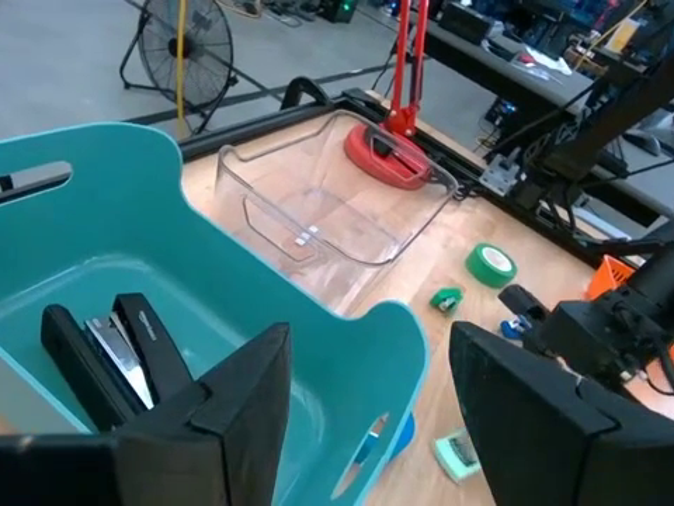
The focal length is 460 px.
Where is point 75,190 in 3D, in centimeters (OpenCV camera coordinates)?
(-18.4, -4.4, 31.3)

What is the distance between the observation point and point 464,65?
3.460 feet

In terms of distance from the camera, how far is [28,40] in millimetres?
2297

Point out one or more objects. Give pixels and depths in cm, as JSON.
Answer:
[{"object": "black stapler", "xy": [114, 357], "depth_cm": 28.2}]

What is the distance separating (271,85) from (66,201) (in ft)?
9.621

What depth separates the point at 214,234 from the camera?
336 millimetres

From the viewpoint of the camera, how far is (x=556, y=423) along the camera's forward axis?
0.066 meters

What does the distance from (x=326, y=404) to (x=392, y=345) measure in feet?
0.282

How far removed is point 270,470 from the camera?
8.5cm

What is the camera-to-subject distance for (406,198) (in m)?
0.677

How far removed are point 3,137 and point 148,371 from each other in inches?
75.71

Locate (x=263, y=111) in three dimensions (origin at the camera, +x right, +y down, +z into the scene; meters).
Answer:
(-0.444, -0.846, 2.723)

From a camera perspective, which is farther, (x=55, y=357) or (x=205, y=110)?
(x=205, y=110)

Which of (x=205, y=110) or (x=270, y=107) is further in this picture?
(x=270, y=107)

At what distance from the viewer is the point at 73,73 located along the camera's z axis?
7.305 feet

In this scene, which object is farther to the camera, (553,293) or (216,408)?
(553,293)

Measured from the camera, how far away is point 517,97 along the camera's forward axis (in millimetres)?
1019

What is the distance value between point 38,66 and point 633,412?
273.1cm
